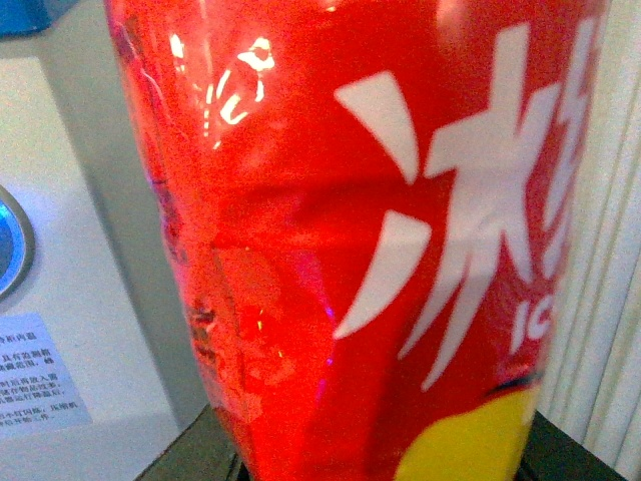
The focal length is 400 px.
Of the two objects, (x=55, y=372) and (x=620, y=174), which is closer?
(x=55, y=372)

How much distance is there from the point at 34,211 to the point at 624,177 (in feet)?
1.614

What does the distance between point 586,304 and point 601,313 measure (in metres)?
0.020

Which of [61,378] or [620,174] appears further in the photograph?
[620,174]

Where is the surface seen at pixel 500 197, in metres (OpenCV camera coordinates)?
(0.026, -0.007, 0.058)

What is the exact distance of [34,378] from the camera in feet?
0.642

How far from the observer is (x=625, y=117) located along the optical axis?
390mm

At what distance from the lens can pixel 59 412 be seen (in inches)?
8.18

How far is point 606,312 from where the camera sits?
44.8 centimetres

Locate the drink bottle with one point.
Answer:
[371,241]

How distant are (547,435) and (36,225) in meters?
0.189

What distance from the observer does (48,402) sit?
0.204m

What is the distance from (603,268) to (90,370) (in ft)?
1.631

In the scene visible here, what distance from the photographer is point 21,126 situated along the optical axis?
0.149 m

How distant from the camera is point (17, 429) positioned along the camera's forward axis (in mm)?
207

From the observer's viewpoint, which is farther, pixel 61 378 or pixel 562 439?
pixel 61 378

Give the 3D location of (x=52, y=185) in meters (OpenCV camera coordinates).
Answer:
(-0.108, -0.024, 0.160)

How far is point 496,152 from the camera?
57 millimetres
